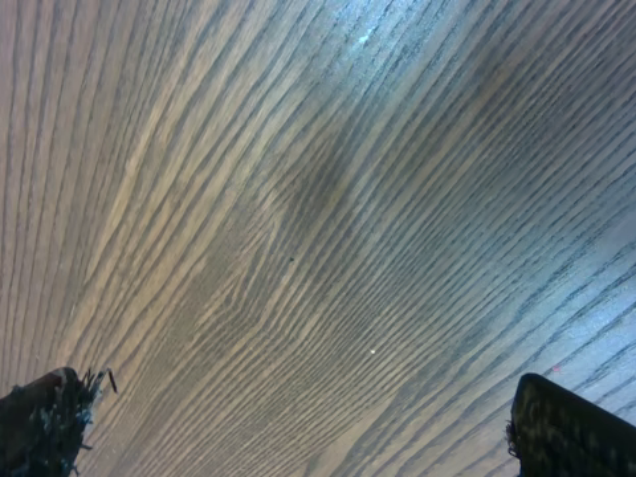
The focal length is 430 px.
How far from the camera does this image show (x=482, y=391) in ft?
0.618

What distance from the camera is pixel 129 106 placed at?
0.185m

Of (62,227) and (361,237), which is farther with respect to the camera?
(62,227)

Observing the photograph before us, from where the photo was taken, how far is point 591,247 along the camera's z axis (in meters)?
0.150

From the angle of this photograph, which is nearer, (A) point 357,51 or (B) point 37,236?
(A) point 357,51

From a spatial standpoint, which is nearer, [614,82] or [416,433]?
[614,82]

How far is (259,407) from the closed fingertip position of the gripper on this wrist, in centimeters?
15.9

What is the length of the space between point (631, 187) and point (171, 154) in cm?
17.3

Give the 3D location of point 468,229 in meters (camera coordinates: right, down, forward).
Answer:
(0.056, -0.003, 0.161)

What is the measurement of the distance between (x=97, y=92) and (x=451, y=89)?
0.490ft

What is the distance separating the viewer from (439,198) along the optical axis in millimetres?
159

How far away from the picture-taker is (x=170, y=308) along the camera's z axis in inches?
8.99

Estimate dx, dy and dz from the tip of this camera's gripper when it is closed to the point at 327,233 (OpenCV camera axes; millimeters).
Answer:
(7, -36, 85)

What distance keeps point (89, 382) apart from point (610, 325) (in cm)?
29.3

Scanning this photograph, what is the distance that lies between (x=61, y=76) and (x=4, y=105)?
44mm

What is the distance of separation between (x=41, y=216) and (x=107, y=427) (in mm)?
161

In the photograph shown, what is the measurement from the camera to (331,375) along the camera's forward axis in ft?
0.695

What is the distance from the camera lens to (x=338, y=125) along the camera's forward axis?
15.9 cm

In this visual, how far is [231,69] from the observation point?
0.163 meters

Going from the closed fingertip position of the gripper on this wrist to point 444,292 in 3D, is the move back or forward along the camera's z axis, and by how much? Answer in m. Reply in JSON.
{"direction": "forward", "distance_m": 0.079}

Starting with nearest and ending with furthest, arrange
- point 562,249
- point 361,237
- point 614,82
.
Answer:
point 614,82 → point 562,249 → point 361,237

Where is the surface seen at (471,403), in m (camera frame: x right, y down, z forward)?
(0.068, 0.074, 0.193)

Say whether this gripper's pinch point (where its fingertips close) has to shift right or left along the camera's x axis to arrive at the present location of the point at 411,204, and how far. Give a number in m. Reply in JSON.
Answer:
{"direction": "right", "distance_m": 0.038}

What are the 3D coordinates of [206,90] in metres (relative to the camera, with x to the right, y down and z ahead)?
(-0.045, -0.059, 0.170)

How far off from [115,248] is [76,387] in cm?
14.8

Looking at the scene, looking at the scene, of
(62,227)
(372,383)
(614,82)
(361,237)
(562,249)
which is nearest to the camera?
(614,82)

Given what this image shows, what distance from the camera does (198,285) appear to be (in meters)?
0.215
